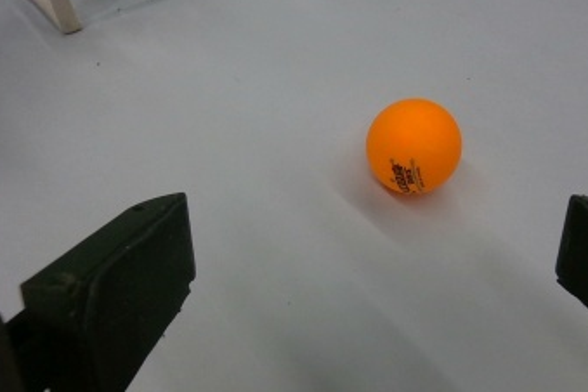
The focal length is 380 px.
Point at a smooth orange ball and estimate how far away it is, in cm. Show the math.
Position in the image: (413, 139)
Endpoints: (366, 146), (460, 146)
Size in pixels = 460 - 366 = 94 px
Real size ≈ 3.7 cm
Depth = focal length * real size / size in pixels = 380 * 3.7 / 94 = 15.0 cm
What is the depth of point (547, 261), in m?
0.16
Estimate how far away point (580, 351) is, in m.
0.14
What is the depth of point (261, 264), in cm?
15.0
